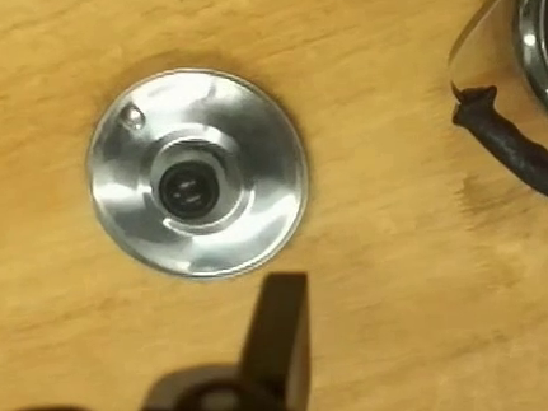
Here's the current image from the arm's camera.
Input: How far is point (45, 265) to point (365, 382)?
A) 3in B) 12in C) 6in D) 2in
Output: C
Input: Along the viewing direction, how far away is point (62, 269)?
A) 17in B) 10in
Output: A
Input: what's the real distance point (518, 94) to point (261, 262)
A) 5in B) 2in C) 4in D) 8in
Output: A
